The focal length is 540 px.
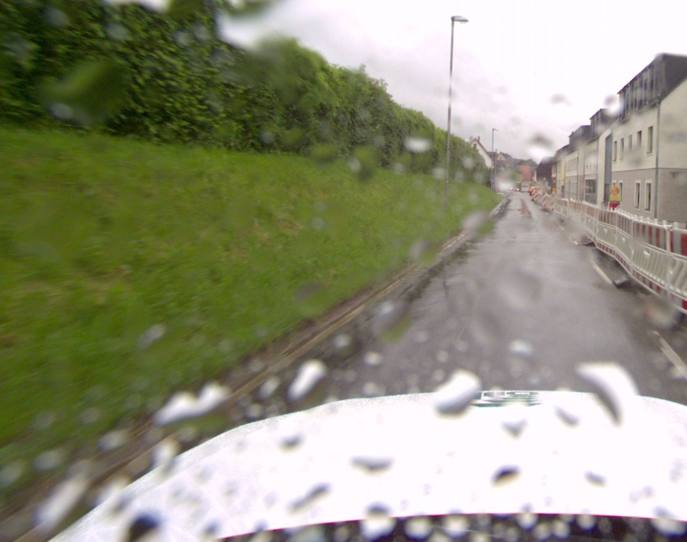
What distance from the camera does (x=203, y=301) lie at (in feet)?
18.4

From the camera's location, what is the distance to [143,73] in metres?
9.46

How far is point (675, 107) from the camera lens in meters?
21.0

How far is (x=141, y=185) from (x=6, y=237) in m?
1.75

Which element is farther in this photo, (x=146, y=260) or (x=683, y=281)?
(x=146, y=260)

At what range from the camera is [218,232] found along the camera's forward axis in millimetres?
7103

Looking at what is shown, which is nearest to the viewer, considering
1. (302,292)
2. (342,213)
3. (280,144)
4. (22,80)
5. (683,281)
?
(683,281)

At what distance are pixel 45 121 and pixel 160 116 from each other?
6.96ft

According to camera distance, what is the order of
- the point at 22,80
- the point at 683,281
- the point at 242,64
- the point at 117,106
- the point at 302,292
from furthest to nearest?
1. the point at 242,64
2. the point at 117,106
3. the point at 22,80
4. the point at 302,292
5. the point at 683,281

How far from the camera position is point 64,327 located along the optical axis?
4.50m

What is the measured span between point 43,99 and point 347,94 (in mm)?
11903

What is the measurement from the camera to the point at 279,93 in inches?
551

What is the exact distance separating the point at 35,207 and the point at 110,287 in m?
1.15

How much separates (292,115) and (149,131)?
5.09 metres

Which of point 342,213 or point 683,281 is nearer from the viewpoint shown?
point 683,281

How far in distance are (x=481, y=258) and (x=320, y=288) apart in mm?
5461

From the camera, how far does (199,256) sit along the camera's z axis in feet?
21.0

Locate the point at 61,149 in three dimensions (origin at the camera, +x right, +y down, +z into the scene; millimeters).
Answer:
(-2828, -1324, 6497)

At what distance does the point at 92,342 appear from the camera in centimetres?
442

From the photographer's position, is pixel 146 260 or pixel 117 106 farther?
pixel 117 106

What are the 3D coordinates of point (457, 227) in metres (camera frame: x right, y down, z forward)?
(3.90, -1.43, 17.86)

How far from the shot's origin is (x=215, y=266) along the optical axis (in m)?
6.20

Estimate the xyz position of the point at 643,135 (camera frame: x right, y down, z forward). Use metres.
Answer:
(15.62, -6.85, 24.74)
